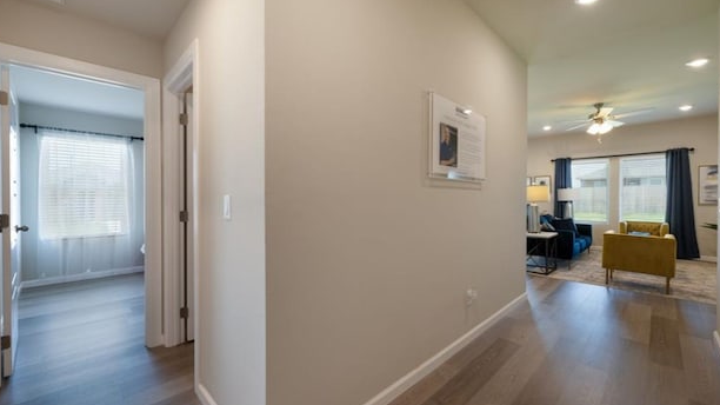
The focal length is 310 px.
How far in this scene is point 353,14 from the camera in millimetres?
1604

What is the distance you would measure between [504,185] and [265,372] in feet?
8.78

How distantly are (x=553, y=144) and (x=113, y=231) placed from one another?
30.6ft

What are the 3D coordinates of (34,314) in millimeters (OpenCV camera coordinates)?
(-3337, 1152, 3205)

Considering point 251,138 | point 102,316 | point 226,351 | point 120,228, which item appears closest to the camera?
point 251,138

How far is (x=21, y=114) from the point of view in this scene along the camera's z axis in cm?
420

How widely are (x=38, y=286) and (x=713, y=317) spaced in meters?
7.90

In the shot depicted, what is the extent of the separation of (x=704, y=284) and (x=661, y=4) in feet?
13.2

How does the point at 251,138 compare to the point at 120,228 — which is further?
the point at 120,228

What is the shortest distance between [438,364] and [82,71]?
326 cm

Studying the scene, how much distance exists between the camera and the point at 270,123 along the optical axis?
130cm

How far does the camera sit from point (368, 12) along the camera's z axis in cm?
168

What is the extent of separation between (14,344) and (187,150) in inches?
72.9

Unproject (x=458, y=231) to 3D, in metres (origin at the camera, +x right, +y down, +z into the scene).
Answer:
(0.76, 0.22, 2.42)

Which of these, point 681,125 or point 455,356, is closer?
point 455,356

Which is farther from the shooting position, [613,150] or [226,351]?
[613,150]

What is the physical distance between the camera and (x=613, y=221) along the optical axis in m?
7.02

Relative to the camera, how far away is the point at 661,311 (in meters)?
3.28

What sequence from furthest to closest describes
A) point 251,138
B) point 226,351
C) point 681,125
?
point 681,125 > point 226,351 > point 251,138

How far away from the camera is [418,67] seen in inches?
79.6

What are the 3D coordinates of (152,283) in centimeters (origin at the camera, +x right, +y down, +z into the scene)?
(-169, 65, 254)

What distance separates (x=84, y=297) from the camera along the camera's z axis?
3.80 metres

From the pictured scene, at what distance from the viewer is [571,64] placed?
3567mm
